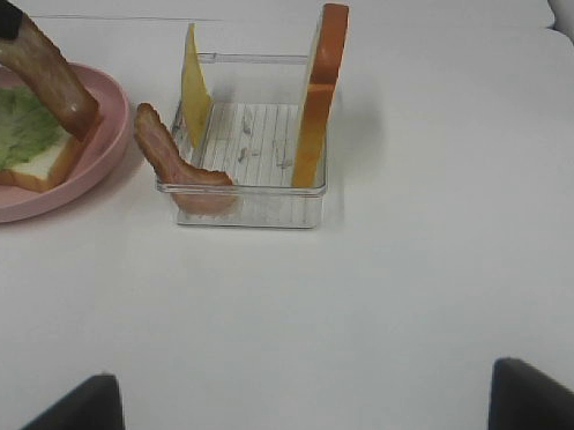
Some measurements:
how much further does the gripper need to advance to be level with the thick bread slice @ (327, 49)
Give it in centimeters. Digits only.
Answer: 34.9
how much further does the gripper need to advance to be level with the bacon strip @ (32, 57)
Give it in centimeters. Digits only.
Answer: 37.3
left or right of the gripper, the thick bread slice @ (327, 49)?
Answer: right
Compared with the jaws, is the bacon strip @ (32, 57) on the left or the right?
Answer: left
